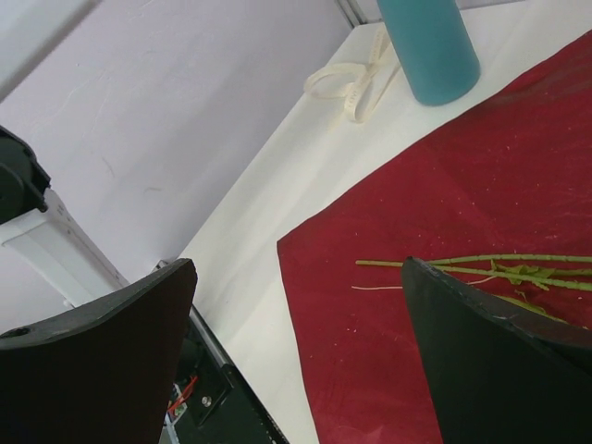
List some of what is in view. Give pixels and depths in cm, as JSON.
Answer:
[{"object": "vase", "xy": [430, 47], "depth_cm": 46.8}, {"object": "cream ribbon", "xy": [356, 78], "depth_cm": 69.8}]

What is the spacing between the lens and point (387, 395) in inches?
14.50

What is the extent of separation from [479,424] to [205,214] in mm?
785

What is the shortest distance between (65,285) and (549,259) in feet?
1.628

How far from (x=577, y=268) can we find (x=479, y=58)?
364mm

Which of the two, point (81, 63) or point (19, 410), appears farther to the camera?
point (81, 63)

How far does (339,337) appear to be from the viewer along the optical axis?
0.439m

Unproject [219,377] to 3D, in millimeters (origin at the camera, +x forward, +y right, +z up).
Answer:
(512, -114, -218)

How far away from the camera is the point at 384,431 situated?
0.351m

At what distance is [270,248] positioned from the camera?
0.606 m

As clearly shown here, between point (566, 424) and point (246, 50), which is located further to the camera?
point (246, 50)

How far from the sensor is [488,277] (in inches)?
14.39

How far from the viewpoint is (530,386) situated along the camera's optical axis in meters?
0.067

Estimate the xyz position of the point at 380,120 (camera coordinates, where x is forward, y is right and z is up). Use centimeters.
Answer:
(60.4, 13.5, 17.3)

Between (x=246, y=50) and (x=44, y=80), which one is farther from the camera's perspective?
(x=246, y=50)

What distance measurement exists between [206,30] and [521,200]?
24.81 inches

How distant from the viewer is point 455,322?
0.099 m

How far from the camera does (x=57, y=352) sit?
6.6cm
